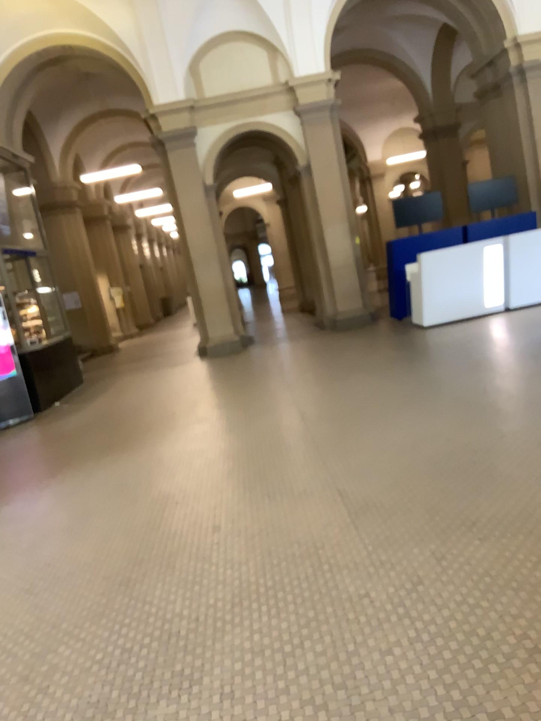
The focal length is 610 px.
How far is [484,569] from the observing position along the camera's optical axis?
2.59 meters

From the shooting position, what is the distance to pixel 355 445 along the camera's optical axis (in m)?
4.53

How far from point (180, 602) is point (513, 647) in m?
1.46

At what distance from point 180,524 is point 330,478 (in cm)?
100

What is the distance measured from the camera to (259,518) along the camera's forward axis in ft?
11.8

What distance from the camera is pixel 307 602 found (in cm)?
261

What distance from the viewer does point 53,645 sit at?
8.84ft

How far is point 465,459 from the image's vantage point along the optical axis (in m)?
3.86

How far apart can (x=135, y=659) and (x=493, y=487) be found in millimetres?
2062

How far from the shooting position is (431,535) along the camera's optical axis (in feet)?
9.75

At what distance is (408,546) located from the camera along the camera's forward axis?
291 centimetres

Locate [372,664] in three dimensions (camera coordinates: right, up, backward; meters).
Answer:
(0.35, -1.08, -2.14)

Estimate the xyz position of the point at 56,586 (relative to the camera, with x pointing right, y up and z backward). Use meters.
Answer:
(-1.15, -1.22, -3.25)

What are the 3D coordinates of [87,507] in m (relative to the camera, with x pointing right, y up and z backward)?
(-1.34, -1.08, -4.40)

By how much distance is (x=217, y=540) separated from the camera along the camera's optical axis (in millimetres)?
3398

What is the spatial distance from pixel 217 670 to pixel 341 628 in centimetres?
50
